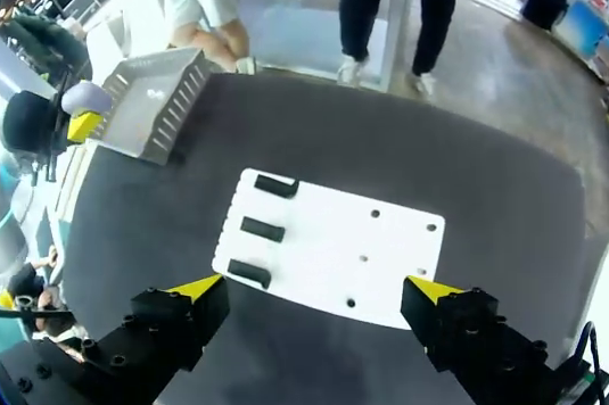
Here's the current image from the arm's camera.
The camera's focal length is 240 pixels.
Of the slatted box and the board, the one farther from the camera is the slatted box.
The physical width of the board comes out to 159 millimeters.
The slatted box at pixel column 149, row 98 and the board at pixel column 340, row 253 are 536 millimeters apart.
